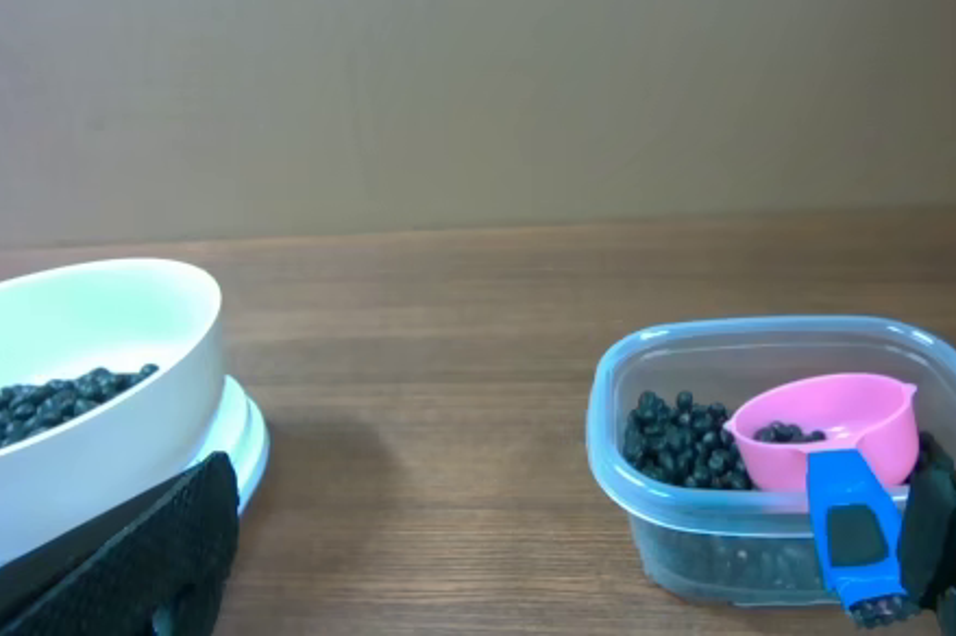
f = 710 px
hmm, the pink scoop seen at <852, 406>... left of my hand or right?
right
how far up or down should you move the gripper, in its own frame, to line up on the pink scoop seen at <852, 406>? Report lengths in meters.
down by 0.129
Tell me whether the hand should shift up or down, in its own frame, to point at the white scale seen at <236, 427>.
down
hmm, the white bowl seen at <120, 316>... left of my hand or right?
left
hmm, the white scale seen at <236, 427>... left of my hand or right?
left
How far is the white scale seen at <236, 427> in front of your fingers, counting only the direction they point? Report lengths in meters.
0.203
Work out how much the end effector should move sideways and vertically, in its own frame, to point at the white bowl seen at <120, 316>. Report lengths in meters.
left by 0.251 and down by 0.123
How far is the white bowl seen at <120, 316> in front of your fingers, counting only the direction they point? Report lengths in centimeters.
25.5
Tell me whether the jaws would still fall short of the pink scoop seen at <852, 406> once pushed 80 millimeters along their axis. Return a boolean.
True
